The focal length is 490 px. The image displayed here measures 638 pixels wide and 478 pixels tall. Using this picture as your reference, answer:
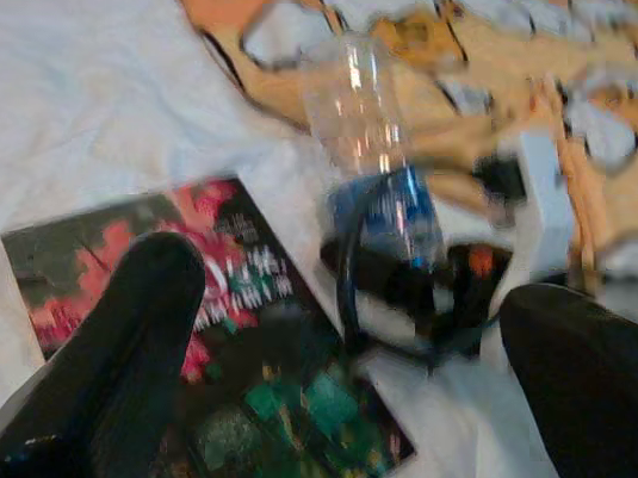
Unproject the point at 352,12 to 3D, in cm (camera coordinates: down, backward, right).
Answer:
(-23.0, -50.6, 3.4)

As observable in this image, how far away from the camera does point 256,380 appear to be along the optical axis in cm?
23.8

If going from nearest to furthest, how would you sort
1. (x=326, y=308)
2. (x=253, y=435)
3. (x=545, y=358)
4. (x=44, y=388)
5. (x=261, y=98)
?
1. (x=44, y=388)
2. (x=545, y=358)
3. (x=253, y=435)
4. (x=326, y=308)
5. (x=261, y=98)

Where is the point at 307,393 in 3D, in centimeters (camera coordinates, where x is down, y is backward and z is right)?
(7.7, -24.1, -0.6)

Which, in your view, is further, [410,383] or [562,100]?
[562,100]

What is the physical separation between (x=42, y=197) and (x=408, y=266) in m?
0.212

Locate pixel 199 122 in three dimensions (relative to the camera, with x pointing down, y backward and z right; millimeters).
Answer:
(-84, -357, -86)

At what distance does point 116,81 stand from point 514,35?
43.5cm

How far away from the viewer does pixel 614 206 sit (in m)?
0.365

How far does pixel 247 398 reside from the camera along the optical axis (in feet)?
0.759

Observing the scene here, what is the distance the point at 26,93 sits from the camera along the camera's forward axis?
1.109 feet

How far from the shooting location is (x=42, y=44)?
1.241 feet

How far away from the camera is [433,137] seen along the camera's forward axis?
375 mm

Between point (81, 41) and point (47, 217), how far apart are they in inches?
7.59

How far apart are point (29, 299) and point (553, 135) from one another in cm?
38.7

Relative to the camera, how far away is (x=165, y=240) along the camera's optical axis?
0.315ft

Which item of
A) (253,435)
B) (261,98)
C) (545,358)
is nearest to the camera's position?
(545,358)

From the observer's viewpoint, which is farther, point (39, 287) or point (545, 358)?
point (39, 287)

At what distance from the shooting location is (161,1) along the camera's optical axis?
0.454 metres

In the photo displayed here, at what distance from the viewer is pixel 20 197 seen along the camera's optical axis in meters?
0.279

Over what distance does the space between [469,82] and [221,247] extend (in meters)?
0.253

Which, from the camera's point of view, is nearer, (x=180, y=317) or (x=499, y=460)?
(x=180, y=317)

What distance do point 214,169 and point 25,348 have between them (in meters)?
0.156
